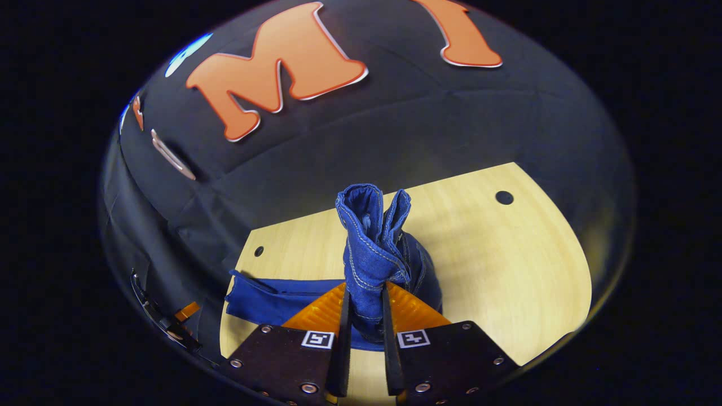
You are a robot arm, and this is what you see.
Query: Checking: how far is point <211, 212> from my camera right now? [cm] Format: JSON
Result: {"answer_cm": 60.3}
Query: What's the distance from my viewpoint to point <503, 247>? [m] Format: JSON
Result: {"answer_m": 0.300}
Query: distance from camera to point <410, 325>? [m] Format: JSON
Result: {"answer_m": 0.076}
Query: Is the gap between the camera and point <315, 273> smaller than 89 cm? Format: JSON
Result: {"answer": true}
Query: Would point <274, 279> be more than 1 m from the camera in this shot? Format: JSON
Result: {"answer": false}
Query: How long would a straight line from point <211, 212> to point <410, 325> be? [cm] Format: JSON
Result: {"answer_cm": 87.9}
